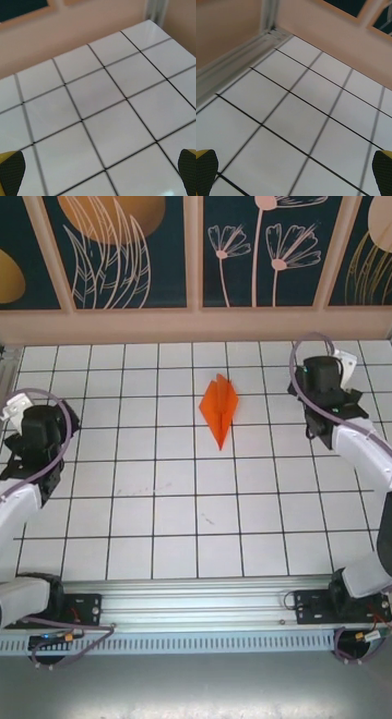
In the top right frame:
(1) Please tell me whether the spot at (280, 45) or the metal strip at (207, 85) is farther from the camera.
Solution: the spot at (280, 45)
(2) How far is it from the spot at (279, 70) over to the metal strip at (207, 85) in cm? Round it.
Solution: 16 cm
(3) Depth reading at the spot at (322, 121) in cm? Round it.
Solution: 33 cm
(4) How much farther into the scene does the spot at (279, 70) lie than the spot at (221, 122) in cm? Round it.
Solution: 11 cm
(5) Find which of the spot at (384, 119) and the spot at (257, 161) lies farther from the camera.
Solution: the spot at (384, 119)
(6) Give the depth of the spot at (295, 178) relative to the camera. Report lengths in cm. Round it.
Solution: 25 cm
